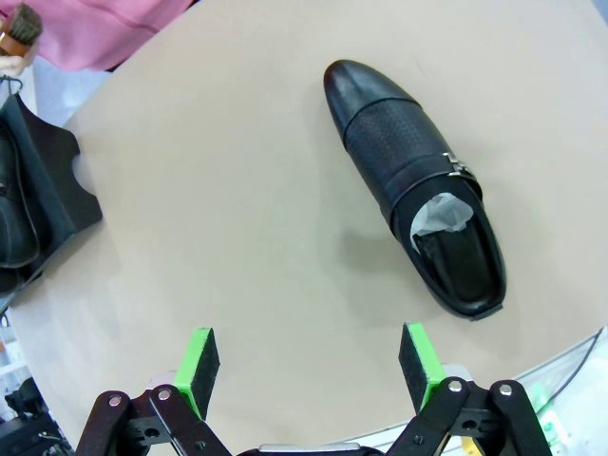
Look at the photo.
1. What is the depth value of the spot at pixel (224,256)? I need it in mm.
That's 396 millimeters.
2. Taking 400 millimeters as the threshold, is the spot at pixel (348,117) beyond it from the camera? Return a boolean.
false
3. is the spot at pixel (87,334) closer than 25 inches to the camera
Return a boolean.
true
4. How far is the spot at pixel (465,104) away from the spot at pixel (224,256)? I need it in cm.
Estimated: 31.5 centimeters.
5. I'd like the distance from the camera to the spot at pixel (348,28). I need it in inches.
Depth: 13.1 inches.
